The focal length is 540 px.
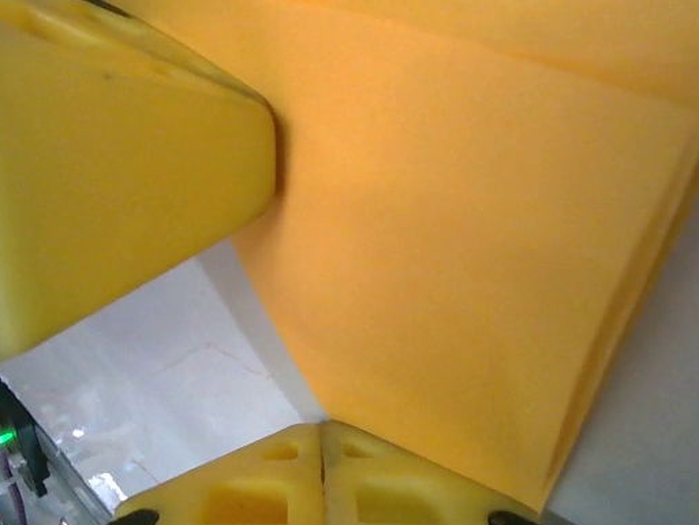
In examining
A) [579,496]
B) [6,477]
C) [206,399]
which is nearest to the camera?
[579,496]

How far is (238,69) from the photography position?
0.236 feet

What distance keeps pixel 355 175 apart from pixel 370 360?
0.03 meters

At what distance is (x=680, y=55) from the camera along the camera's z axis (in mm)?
42

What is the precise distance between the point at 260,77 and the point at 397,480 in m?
0.06

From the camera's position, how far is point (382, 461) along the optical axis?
77mm

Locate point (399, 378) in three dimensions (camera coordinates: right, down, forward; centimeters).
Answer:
(0.7, 1.6, 7.4)

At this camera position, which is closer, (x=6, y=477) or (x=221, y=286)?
(x=221, y=286)

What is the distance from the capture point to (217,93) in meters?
0.06

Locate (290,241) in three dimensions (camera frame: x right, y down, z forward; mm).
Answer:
(-9, -3, 79)

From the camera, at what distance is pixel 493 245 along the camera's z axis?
5.8 centimetres

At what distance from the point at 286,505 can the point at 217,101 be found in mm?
51

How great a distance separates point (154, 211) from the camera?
0.06 metres

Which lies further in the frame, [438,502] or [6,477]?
[6,477]

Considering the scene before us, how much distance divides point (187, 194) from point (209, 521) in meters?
0.04

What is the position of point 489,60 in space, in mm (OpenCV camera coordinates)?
(13, -19, 52)

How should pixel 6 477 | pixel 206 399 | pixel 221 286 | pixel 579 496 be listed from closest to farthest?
pixel 579 496
pixel 221 286
pixel 206 399
pixel 6 477

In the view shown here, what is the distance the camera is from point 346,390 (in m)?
0.08

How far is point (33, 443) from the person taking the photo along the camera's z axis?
313 millimetres

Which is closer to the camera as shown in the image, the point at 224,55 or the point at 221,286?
the point at 224,55

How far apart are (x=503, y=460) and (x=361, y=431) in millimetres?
25

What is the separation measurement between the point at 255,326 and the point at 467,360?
0.04 metres

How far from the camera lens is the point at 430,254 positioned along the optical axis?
0.207ft
